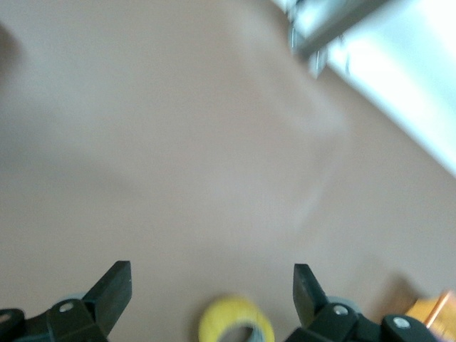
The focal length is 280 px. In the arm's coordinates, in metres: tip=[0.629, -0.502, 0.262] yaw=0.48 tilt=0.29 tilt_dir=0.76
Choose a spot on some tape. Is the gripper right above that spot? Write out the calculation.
Tape: at (230, 313)
Where the gripper would land: (176, 215)
Offset right in the image ≈ 0.076 m
Offset up in the image ≈ -0.152 m
Image right, in the arm's axes = (cos(yaw), sin(yaw)) = (cos(0.48), sin(0.48)) = (0.887, 0.462)
Image up, in the arm's axes = (-sin(yaw), cos(yaw)) = (-0.462, 0.887)
Move = offset right · image right + offset up · image up = 0.076 · (0.887, 0.462) + (-0.152) · (-0.462, 0.887) = (0.138, -0.100) m
New position = tip + move = (0.629, -0.502) + (0.138, -0.100) = (0.767, -0.602) m
Distance to move = √(0.138² + (-0.100)²) = 0.170 m
Lined up (within 0.02 m)? 0.170 ≥ 0.02, so no
